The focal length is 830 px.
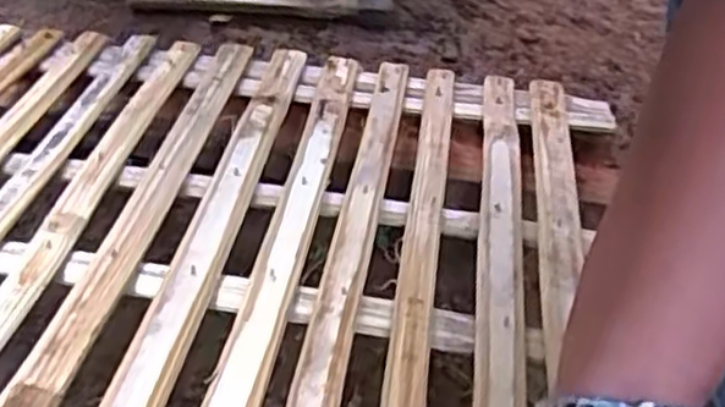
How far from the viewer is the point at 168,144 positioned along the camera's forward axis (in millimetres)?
578

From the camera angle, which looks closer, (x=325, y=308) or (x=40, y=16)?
(x=325, y=308)

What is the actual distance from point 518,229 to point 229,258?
0.180m

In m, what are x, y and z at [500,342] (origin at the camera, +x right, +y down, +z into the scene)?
(0.071, 0.071, 0.442)

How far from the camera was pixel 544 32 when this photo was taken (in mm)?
822

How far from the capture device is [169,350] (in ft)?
1.398

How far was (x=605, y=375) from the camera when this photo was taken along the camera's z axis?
0.998 feet

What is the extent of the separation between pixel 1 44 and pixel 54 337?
382mm

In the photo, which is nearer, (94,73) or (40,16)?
(94,73)

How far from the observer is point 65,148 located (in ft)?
1.873

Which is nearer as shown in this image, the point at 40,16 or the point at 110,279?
the point at 110,279

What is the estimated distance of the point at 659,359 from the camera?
0.303 metres

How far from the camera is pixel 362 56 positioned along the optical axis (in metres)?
0.796

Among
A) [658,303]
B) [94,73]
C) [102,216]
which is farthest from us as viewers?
[94,73]

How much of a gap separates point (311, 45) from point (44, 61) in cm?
25.9

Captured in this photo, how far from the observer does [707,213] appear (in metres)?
0.308

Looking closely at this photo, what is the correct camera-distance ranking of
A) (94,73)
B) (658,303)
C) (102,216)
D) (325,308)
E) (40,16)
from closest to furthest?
(658,303)
(325,308)
(102,216)
(94,73)
(40,16)

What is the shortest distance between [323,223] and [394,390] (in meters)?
0.145

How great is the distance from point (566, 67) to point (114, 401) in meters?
0.549

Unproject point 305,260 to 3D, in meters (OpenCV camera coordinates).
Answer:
(-0.035, 0.033, 0.494)

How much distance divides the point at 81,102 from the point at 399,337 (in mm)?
332

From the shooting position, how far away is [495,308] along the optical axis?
461 millimetres

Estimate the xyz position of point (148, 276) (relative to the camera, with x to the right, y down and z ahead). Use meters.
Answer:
(-0.126, 0.042, 0.484)
